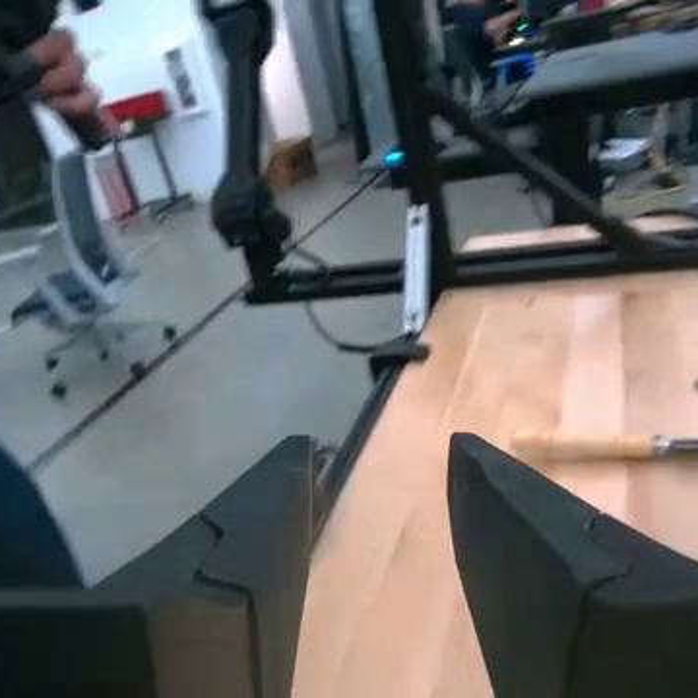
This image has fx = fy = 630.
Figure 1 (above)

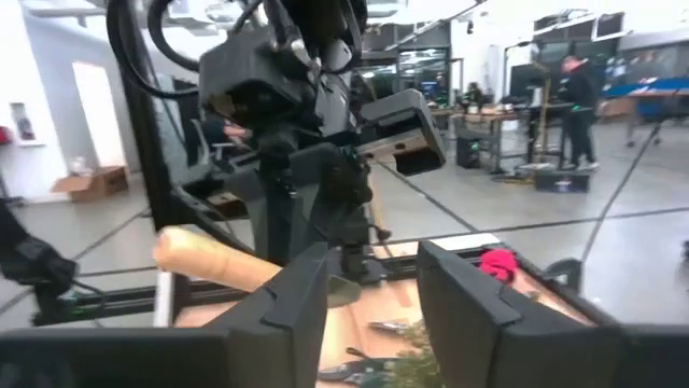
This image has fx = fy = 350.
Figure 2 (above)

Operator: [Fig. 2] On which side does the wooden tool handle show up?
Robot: left
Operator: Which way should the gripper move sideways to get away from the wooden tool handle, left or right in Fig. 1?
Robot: left
